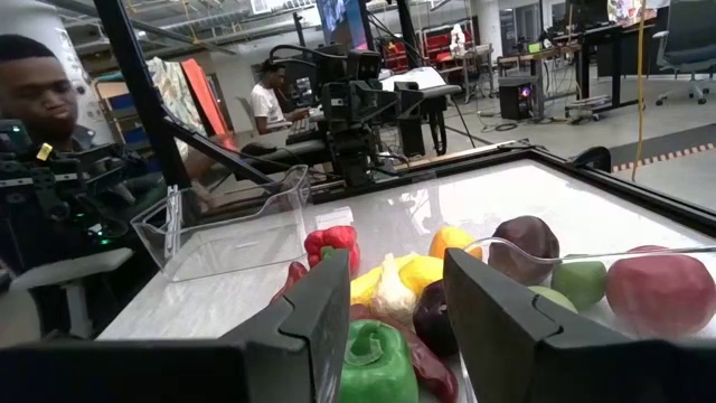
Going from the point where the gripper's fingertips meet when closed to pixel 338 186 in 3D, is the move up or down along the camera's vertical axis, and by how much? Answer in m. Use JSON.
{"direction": "up", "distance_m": 0.060}

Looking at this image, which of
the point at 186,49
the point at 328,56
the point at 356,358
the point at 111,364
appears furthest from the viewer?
the point at 186,49

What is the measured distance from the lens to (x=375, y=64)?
1.977 ft

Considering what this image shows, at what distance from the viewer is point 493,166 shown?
0.763 meters

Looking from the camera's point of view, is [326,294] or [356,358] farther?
[356,358]

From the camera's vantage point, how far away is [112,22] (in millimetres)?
600

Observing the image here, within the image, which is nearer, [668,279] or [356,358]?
[356,358]

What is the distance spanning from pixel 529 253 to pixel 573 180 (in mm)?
338

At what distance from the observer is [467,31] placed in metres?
5.017

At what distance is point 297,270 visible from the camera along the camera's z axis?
429mm

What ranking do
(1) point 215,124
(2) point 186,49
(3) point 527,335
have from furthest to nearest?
(2) point 186,49, (1) point 215,124, (3) point 527,335

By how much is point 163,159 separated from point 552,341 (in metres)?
0.736

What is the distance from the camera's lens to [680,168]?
2.658m

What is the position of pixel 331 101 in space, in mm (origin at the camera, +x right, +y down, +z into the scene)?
(-48, -160, 555)

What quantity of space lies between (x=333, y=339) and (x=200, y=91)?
4631mm

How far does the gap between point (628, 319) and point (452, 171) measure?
1.657ft

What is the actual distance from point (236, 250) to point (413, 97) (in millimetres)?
361

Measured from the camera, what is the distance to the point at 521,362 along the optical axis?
0.205 feet

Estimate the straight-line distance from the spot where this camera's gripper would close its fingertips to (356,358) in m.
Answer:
0.138

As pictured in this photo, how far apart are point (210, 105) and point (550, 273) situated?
4.446 metres

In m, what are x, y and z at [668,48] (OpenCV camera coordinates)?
(3.427, -1.765, 4.032)

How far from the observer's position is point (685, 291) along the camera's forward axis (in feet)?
0.873

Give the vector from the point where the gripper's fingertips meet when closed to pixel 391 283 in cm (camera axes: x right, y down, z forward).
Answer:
(1.5, 5.4, 22.8)

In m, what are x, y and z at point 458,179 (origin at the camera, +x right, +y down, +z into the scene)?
(0.192, -0.053, 0.734)

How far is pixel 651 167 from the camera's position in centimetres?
278.1

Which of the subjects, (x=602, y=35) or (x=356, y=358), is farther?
(x=602, y=35)

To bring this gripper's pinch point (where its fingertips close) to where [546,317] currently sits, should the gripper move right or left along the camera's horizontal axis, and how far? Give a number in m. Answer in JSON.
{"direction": "right", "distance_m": 0.022}
